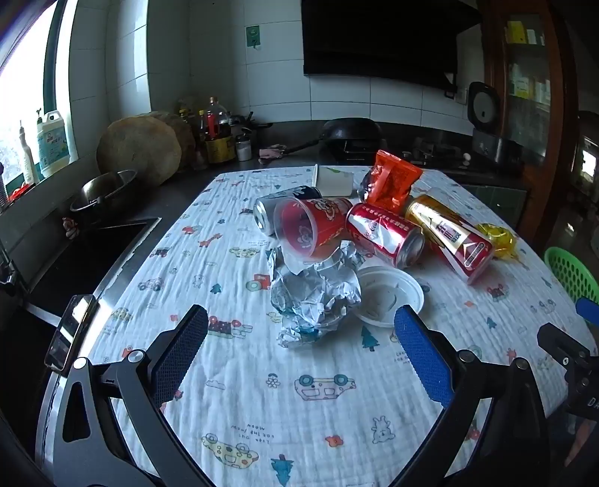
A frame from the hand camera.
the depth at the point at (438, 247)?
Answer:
By my estimate, the point at (438, 247) is 276 millimetres from the camera.
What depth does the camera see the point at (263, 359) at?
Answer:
The distance from the camera to the point at (263, 359) is 208 millimetres.
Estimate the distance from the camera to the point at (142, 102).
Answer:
The distance between the lens and the point at (142, 102) is 636 millimetres.
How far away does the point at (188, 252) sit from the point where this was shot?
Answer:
The point at (188, 252) has a depth from the camera of 366 millimetres.
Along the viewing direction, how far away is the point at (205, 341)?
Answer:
From the viewpoint of this photo, the point at (205, 341) is 224 millimetres away.
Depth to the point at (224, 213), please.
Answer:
Relative to the camera, the point at (224, 213) sits at a depth of 479 millimetres.
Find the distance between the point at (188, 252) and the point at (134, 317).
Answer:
A straight line from the point at (188, 252) to the point at (134, 317) would be 153 millimetres long.
